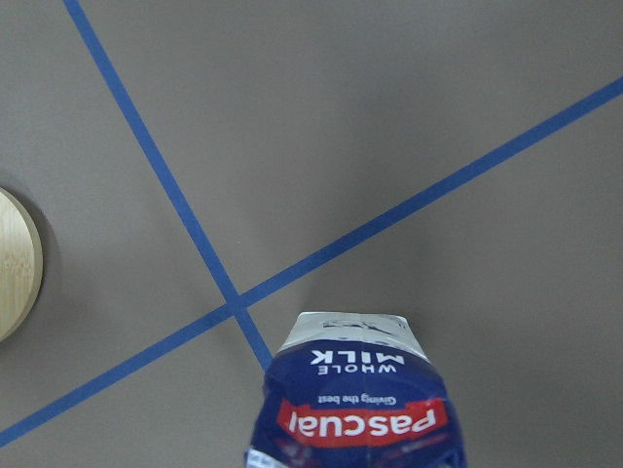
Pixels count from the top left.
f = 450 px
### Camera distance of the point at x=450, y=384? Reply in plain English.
The distance between the lens and the point at x=450, y=384 is 12.1 inches.

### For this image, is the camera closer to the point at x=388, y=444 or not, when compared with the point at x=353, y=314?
yes

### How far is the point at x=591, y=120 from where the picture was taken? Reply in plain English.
Looking through the camera, the point at x=591, y=120 is about 12.0 inches away.

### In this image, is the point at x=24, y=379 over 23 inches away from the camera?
no

